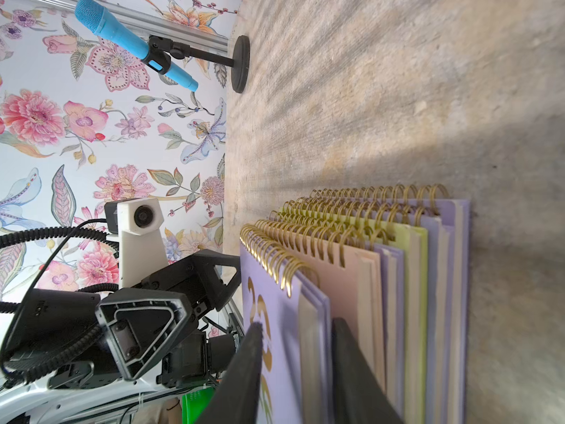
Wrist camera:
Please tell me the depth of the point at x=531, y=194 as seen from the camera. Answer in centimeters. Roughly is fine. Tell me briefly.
The camera sees the point at x=531, y=194 at a depth of 9 cm.
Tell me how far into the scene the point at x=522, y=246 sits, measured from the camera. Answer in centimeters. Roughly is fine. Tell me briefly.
The point at x=522, y=246 has a depth from the camera of 10 cm.
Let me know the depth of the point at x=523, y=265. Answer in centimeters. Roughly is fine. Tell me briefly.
Looking through the camera, the point at x=523, y=265 is about 10 cm away.
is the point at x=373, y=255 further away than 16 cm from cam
No
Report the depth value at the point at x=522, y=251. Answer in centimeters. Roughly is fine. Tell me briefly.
Relative to the camera, the point at x=522, y=251 sits at a depth of 10 cm.
